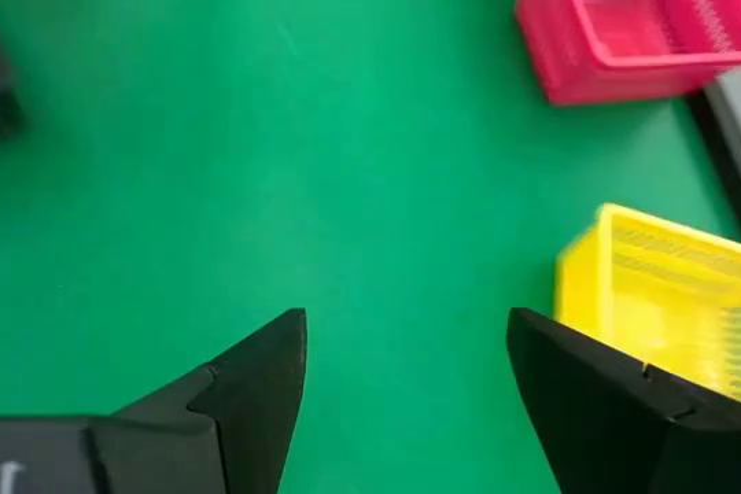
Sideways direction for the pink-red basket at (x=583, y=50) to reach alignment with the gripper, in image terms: left.
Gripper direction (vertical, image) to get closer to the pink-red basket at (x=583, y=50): up.
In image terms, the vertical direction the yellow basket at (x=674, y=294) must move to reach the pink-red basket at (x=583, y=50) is up.
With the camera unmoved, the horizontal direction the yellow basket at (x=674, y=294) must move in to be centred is left.
